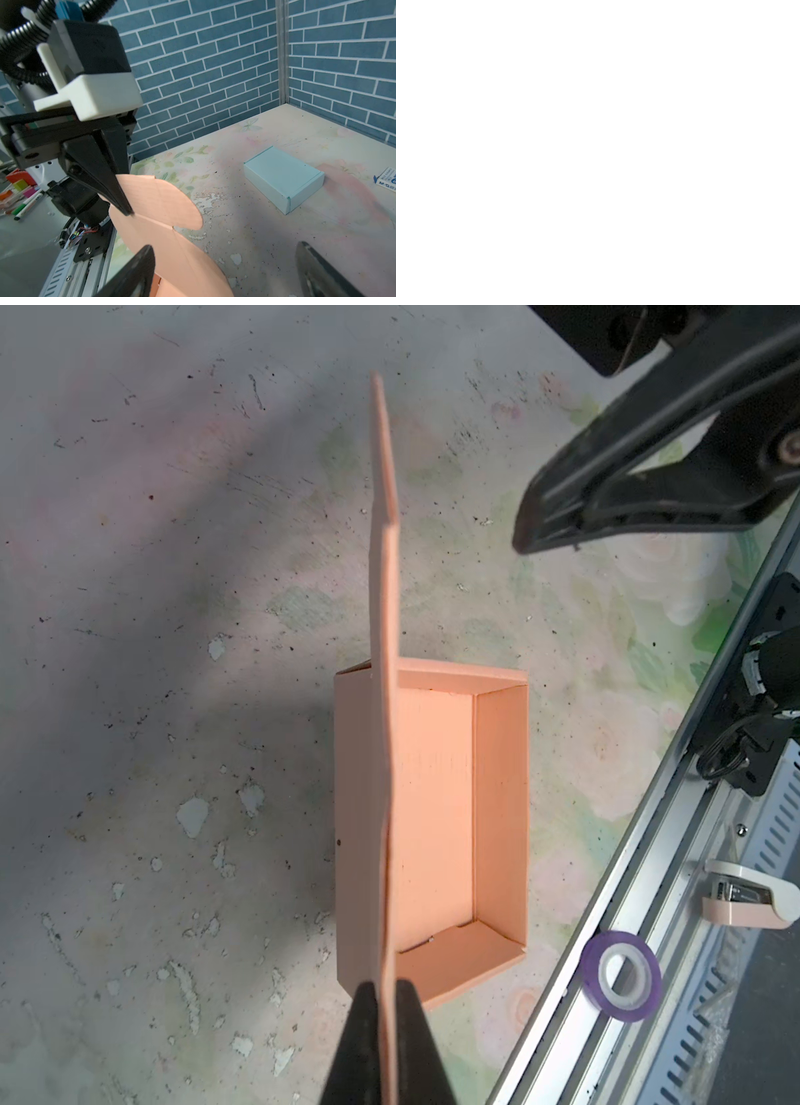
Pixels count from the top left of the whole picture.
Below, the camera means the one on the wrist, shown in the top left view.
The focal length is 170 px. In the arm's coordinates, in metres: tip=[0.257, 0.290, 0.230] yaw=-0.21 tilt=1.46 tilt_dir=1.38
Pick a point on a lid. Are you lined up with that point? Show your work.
Lid: at (161, 206)
Spot straight below the gripper: (233, 285)
Gap right in the image ≈ -0.045 m
Gap up in the image ≈ 0.035 m
Image right, in the arm's axes = (cos(yaw), sin(yaw)) = (cos(-0.21), sin(-0.21)) = (0.978, -0.208)
Image up, in the arm's axes = (-sin(yaw), cos(yaw)) = (0.208, 0.978)
Move = gap right × image right + gap up × image up = -0.045 × (0.978, -0.208) + 0.035 × (0.208, 0.978) = (-0.037, 0.044) m
Target = tip + move = (0.257, 0.290) + (-0.037, 0.044) = (0.220, 0.334) m
Distance to move = √((-0.037)² + 0.044²) = 0.057 m
Lined up (within 0.02 m)? 0.057 ≥ 0.02, so no
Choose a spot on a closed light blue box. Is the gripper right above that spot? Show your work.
Closed light blue box: at (284, 177)
Spot straight below the gripper: (233, 285)
Gap right in the image ≈ 0.108 m
Gap up in the image ≈ 0.233 m
Image right, in the arm's axes = (cos(yaw), sin(yaw)) = (cos(-0.21), sin(-0.21)) = (0.978, -0.208)
Image up, in the arm's axes = (-sin(yaw), cos(yaw)) = (0.208, 0.978)
Move = gap right × image right + gap up × image up = 0.108 × (0.978, -0.208) + 0.233 × (0.208, 0.978) = (0.154, 0.205) m
Target = tip + move = (0.257, 0.290) + (0.154, 0.205) = (0.411, 0.495) m
Distance to move = √(0.154² + 0.205²) = 0.256 m
Lined up (within 0.02 m)? 0.256 ≥ 0.02, so no
